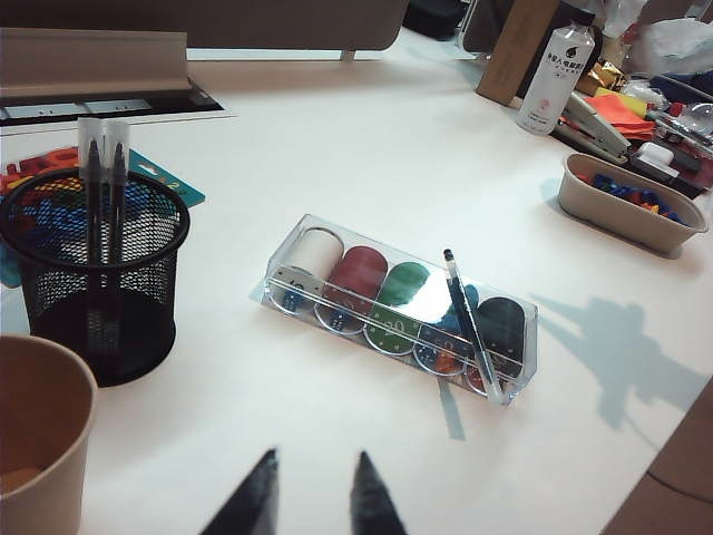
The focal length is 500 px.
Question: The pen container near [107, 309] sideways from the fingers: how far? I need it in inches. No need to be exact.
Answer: 5 in to the left

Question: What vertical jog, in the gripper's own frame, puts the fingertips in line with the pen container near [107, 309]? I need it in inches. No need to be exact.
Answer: 3 in down

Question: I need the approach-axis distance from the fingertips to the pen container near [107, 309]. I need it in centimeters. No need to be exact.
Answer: 16 cm

